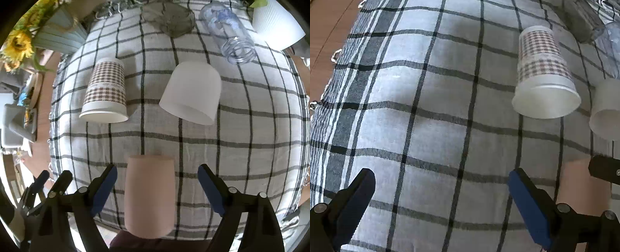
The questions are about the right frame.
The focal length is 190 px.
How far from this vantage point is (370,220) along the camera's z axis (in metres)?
0.161

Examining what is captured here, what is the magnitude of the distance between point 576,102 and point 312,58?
357 millimetres

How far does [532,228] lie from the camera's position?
7.6 centimetres

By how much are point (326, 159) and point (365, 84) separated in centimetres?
10.3

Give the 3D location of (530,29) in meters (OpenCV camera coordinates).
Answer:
(0.082, -0.113, 0.192)

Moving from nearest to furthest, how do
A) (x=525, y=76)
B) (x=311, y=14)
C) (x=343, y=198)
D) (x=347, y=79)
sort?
(x=343, y=198)
(x=525, y=76)
(x=347, y=79)
(x=311, y=14)

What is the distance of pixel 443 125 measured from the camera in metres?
0.197

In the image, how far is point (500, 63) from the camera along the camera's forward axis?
0.739 feet

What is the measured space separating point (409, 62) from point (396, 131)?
3.38 inches

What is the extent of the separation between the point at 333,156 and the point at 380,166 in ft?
0.200

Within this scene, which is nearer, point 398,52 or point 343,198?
point 343,198

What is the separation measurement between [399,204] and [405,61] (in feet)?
0.542

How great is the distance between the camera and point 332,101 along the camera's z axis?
0.603 feet

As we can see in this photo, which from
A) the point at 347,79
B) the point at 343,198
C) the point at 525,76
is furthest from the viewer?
the point at 347,79

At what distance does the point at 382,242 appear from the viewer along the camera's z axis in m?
0.157

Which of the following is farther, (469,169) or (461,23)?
(461,23)

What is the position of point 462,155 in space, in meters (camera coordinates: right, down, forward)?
(-0.002, 0.030, 0.192)

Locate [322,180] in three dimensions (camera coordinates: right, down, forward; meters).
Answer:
(-0.163, 0.066, 0.161)

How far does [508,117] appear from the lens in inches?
8.24

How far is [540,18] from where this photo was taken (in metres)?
0.264

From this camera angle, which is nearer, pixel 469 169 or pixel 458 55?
pixel 469 169

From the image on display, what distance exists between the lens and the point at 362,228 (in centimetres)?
15.7

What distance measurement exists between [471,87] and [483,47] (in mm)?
63
